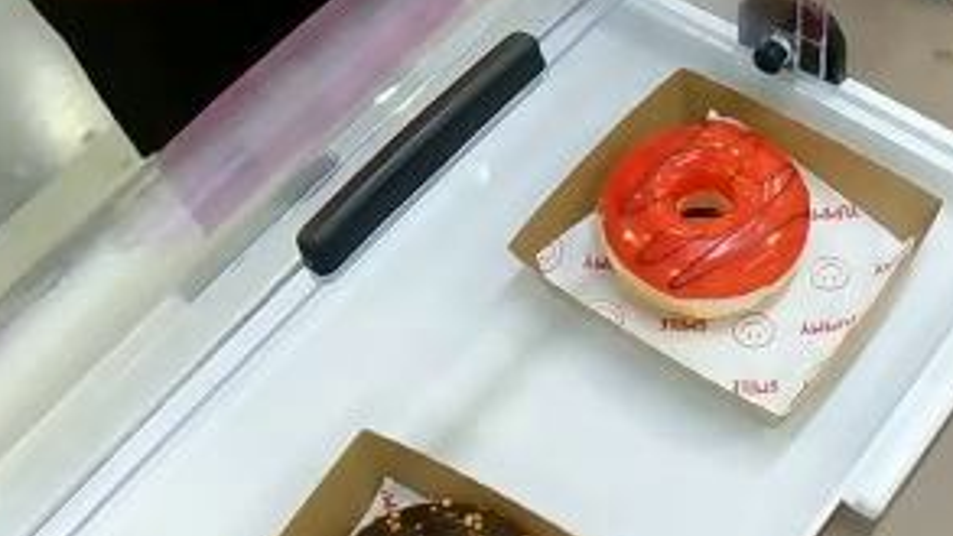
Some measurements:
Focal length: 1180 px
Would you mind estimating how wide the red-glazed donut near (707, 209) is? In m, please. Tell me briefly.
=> The width across the red-glazed donut near (707, 209) works out to 0.090 metres.
